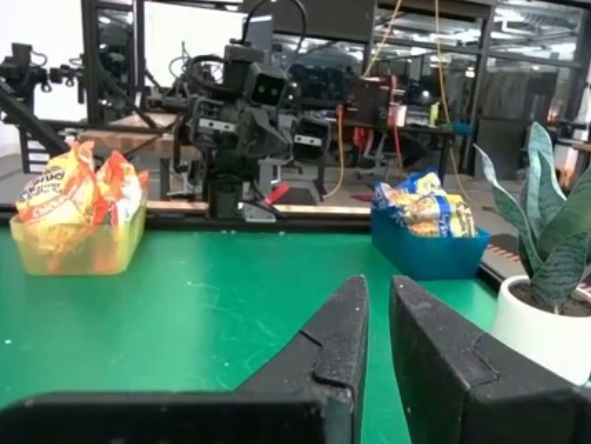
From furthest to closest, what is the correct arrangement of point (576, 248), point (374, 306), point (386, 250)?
point (386, 250) → point (374, 306) → point (576, 248)

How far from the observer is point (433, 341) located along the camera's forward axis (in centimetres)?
7.2

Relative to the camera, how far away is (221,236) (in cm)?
73.6

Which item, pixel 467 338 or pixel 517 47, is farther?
pixel 517 47

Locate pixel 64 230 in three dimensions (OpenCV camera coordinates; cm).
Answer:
(-26.0, 1.0, 54.0)

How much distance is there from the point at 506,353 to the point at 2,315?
0.52 m

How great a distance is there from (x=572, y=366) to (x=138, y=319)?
0.42 metres

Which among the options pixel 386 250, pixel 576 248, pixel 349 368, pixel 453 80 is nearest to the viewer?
pixel 349 368

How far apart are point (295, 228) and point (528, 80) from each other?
4924 millimetres

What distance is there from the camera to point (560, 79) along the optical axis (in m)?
4.71

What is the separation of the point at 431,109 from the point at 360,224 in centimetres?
367.5

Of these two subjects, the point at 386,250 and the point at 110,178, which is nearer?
the point at 110,178

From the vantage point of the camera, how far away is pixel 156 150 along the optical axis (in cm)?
168.8

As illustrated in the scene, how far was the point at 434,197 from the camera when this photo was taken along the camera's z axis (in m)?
0.61

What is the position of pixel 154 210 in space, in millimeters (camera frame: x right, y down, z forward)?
(-236, -20, 795)

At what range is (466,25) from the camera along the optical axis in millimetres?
3994

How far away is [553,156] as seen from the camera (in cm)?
44.3

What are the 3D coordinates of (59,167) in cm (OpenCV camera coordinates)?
(-28.6, -6.6, 58.3)

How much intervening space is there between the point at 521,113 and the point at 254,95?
196.88 inches

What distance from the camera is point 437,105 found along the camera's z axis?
4.11 m

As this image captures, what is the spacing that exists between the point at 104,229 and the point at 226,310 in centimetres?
17.6

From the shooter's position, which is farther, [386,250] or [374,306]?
[386,250]

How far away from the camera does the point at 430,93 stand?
4107 mm
